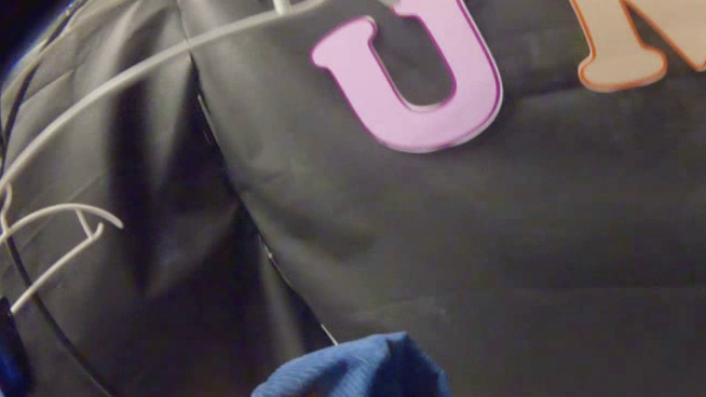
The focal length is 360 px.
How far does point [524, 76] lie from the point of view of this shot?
402 mm
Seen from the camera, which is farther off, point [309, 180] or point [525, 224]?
Point [309, 180]
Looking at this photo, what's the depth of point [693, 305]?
314 mm
